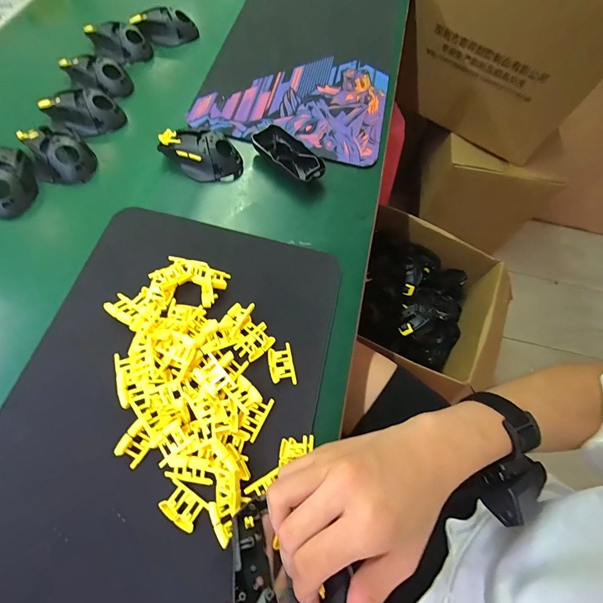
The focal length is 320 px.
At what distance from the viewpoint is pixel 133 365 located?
324 mm

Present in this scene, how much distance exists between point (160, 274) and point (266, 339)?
143mm

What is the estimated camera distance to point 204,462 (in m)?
0.301

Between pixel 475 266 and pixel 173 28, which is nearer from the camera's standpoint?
pixel 173 28

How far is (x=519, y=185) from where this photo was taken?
100.4cm

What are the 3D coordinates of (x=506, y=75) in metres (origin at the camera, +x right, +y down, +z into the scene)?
(0.520, -0.572, 0.817)

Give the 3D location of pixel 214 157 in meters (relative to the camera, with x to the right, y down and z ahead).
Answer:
(-0.116, -0.193, 0.433)

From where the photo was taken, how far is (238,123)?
0.494m

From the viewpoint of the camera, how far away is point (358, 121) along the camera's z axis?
1.712 feet

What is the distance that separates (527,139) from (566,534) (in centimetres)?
113.0

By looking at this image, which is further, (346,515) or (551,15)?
(551,15)

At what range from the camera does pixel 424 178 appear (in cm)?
126.8

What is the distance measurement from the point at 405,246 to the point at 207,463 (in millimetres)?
786

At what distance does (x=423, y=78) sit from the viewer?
0.946 metres

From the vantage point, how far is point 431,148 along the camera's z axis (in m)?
1.141

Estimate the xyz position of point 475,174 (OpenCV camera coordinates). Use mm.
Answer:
(584, -425, 1081)

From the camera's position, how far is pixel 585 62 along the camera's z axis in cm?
68.5

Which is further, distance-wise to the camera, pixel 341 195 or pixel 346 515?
pixel 341 195

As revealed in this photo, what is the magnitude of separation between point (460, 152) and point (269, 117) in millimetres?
788

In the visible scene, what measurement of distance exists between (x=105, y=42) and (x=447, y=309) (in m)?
0.947

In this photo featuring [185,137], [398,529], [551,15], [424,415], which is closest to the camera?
[398,529]

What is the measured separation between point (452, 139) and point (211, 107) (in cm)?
85.5

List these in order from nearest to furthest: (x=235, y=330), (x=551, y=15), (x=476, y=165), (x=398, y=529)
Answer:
(x=398, y=529) < (x=235, y=330) < (x=551, y=15) < (x=476, y=165)
